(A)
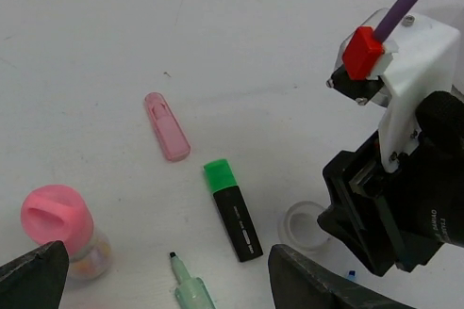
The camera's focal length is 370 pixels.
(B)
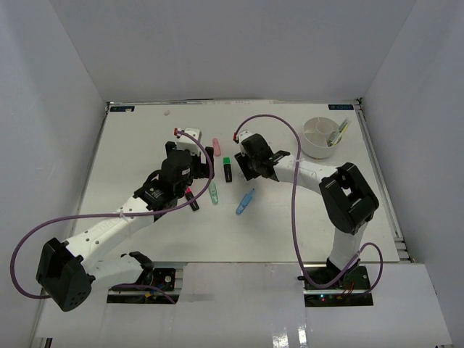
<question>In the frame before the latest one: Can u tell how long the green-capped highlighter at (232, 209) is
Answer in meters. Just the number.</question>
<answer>0.104</answer>
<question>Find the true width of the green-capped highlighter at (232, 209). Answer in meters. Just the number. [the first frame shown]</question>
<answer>0.027</answer>
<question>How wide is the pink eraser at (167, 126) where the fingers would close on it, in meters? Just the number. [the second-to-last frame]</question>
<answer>0.027</answer>
